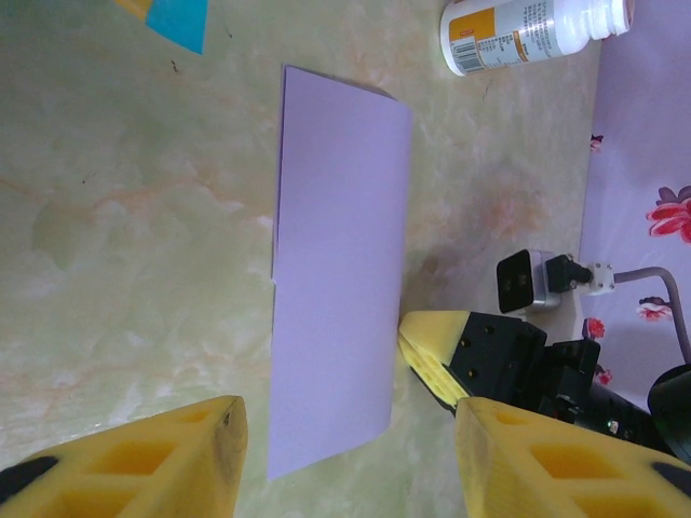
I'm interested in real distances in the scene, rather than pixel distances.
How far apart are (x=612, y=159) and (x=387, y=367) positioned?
0.584 m

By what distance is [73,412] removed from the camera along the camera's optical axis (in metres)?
0.140

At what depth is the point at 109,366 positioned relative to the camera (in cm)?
14.7

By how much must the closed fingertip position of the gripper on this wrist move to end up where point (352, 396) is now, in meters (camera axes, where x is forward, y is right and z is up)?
(0.156, 0.003, -0.052)

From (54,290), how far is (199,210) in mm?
57

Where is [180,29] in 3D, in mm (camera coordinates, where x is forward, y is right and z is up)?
(141, -55, 77)

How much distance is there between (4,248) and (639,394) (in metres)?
0.749

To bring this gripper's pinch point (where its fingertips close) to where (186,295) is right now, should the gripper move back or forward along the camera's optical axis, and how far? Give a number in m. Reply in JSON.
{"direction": "forward", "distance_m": 0.072}

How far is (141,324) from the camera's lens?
0.508 ft

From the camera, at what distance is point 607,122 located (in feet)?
2.159

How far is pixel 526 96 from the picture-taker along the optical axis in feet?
1.376

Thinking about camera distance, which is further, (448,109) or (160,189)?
(448,109)

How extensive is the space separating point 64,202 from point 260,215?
7.7cm

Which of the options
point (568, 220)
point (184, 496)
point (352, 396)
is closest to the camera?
point (184, 496)

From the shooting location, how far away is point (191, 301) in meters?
0.169

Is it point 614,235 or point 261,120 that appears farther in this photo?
point 614,235

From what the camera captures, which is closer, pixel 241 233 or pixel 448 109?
pixel 241 233

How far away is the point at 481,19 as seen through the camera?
26.8 cm

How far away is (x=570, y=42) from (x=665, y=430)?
0.751ft

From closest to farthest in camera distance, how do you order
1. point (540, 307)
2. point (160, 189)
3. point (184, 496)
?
1. point (184, 496)
2. point (160, 189)
3. point (540, 307)

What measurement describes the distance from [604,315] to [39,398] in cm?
71.6

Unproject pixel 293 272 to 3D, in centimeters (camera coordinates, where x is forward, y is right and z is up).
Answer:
(20.8, -2.6, -0.7)

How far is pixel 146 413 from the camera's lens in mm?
159

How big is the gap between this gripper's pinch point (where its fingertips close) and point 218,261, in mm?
102

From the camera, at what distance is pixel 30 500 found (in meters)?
0.055

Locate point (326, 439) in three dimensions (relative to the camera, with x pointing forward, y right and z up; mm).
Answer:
(236, -11, -101)

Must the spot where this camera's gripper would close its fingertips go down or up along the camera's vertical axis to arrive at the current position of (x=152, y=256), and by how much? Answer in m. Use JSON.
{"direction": "up", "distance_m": 0.031}
